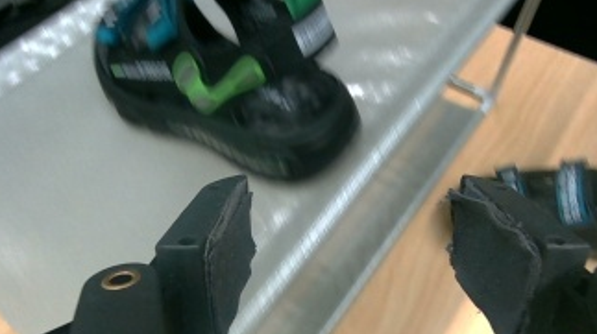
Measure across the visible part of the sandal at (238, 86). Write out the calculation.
Real size ~ 14.6 cm
Opposite edges: (102, 86), (344, 86)
Size in pixels = 344 - 102 = 242 px
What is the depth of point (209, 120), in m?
0.21
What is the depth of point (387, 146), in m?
0.22
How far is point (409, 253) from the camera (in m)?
0.40
